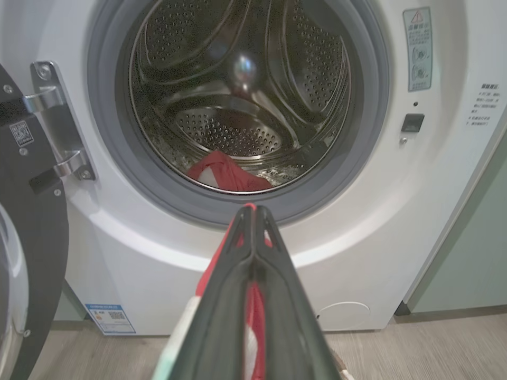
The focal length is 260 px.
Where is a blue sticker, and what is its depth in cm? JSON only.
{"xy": [109, 315], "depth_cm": 49.0}
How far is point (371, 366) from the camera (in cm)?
52.0
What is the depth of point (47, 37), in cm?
24.2
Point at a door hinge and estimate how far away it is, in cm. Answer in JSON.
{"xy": [45, 103], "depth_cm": 26.0}
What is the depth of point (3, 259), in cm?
17.6
